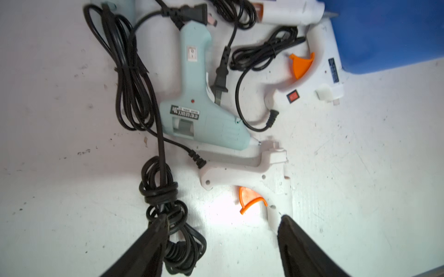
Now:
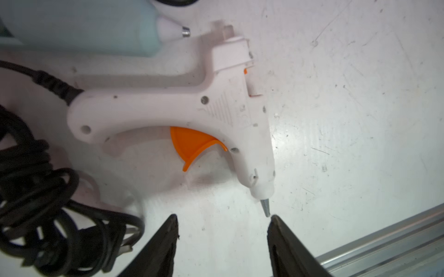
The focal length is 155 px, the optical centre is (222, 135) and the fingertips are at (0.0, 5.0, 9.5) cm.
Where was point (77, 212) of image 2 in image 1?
[185, 229]
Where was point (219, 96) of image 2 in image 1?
[270, 176]
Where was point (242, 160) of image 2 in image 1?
[276, 213]
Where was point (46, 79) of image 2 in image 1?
[195, 155]
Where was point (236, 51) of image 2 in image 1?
[281, 156]
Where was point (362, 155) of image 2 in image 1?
[345, 224]
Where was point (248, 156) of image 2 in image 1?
[280, 212]
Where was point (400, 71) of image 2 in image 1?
[363, 175]
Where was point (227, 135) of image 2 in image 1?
[271, 197]
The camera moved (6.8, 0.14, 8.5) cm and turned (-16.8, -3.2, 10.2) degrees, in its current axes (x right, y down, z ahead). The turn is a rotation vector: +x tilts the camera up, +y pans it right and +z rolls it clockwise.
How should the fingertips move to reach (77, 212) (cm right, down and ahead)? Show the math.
In image 1: (185, 229)
Lens distortion: small
Without the rotation = (185, 229) rotated by (16.8, 3.2, -10.2) degrees = (209, 178)
Parallax in x = 209 - 77 = 132 px
Pixels from centre = 209 - 222 = -13 px
Depth = (focal length × move right - pixels from centre × move ahead) / parallax = (155 × 6.8 - (-13) × 8.5) / 132 = (1054 - (-110.5)) / 132 = 1164.5 / 132 = 8.8 cm
Right of the camera ≈ -8.3 cm
Down from the camera ≈ 4.1 cm
Offset = (right, down, depth) - fingertips = (-8.3, 4.1, 8.8) - (0.0, 5.0, 9.5) = (-8.3, -0.9, -0.7) cm
Would closing now pinch that exact spot? no
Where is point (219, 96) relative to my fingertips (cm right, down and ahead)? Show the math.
In image 1: (270, 176)
Lens distortion: small
Without the rotation = (270, 176) rotated by (16.8, 3.2, -10.2) degrees = (281, 120)
Parallax in x = 281 - 219 = 62 px
Pixels from centre = 281 - 222 = 59 px
Depth = (focal length × move right - pixels from centre × move ahead) / parallax = (155 × 6.8 - 59 × 8.5) / 62 = (1054 - 501.5) / 62 = 552.5 / 62 = 8.9 cm
Right of the camera = (x - centre x) × depth / focal length = (219 - 222) × 8.9 / 155 = -0.2 cm
Down from the camera = (y - centre y) × depth / focal length = (96 - 135) × 8.9 / 155 = -2.2 cm
Offset = (right, down, depth) - fingertips = (-0.2, -2.2, 8.9) - (0.0, 5.0, 9.5) = (-0.2, -7.2, -0.6) cm
Would closing now pinch that exact spot? no
